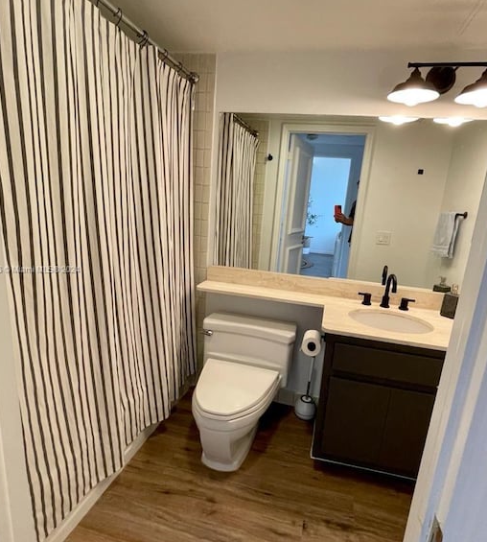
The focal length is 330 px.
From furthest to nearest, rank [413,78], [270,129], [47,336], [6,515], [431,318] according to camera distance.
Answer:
[270,129]
[431,318]
[413,78]
[47,336]
[6,515]

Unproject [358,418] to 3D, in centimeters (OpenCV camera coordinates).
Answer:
(57, 73, 160)

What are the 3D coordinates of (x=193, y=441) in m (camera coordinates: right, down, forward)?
(-0.28, 0.98, 1.92)

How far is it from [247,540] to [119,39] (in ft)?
6.96

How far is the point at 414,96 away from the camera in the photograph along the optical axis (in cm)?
151

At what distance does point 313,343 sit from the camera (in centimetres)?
181

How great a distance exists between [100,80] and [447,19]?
148 centimetres

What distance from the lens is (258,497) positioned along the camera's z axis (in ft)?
5.19

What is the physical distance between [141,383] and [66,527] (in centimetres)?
61

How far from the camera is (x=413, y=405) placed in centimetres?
151

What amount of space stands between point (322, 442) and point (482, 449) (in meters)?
1.46

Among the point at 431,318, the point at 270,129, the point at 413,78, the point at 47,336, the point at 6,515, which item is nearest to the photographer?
the point at 6,515

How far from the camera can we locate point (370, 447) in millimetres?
1623

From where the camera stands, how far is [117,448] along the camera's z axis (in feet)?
5.18

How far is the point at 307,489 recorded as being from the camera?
64.3 inches

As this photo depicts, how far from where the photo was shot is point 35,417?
115 cm

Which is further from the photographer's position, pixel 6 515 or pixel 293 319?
pixel 293 319

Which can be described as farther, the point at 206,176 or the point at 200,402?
the point at 206,176

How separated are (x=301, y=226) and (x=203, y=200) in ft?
2.15

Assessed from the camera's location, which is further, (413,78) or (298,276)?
(298,276)

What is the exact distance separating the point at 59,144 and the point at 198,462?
5.30ft

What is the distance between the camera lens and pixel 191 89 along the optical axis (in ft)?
6.43

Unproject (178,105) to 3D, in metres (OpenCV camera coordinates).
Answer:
(-0.35, -0.91, 1.83)
